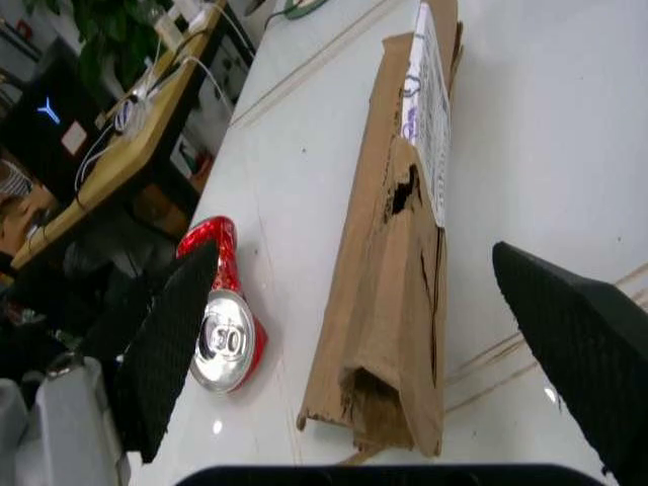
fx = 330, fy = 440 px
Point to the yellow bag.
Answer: I can't spot any yellow bag.
Tell me how far into the scene the torn cardboard sits, measured from the camera.
Answer: Estimated at 0.11m.
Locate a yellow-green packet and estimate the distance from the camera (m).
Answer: No yellow-green packet in view, so I can't say.
